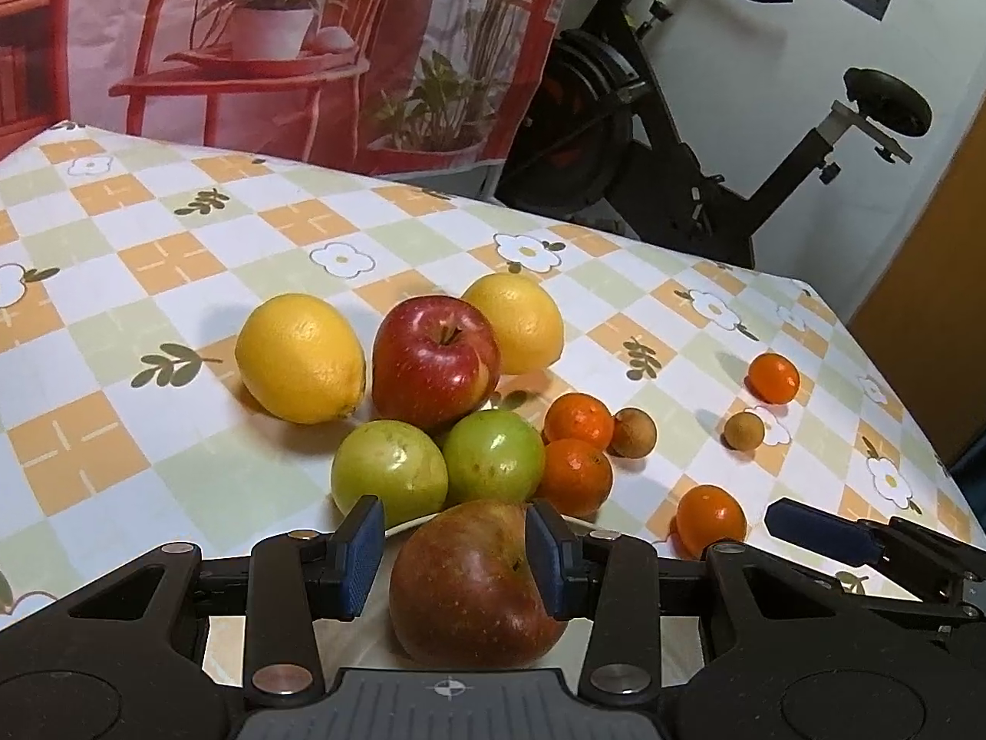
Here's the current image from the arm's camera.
Cropping slivers off the image's lower edge, which object is lost sooner, the green apple near column 387, row 460 or the red apple near column 434, row 345?
=> The green apple
When a scanner sweeps this picture from top to bottom, does it reach the green apple near column 387, row 460 later than the red apple near column 434, row 345?
=> Yes
